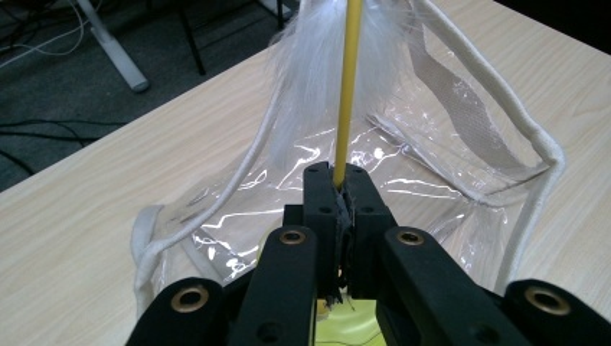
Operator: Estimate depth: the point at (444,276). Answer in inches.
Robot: 2.4
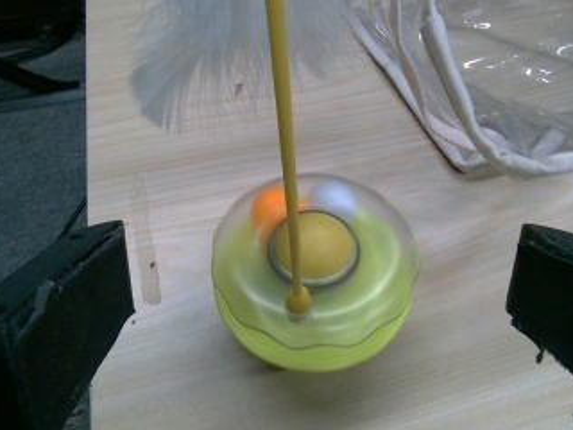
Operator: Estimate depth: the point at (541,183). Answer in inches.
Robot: 10.0
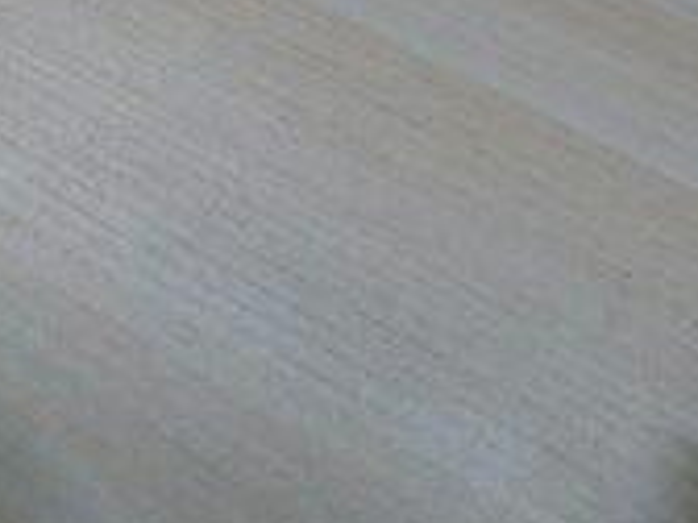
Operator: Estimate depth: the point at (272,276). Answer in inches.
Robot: 4.6
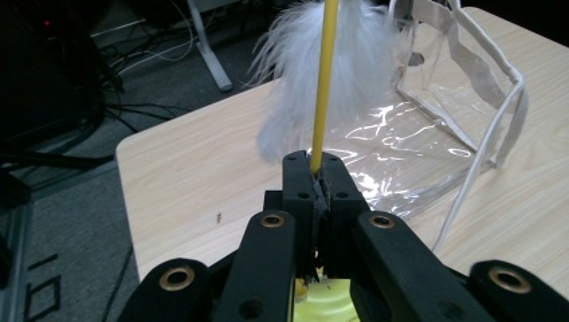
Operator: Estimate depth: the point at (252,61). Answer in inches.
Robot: 66.5
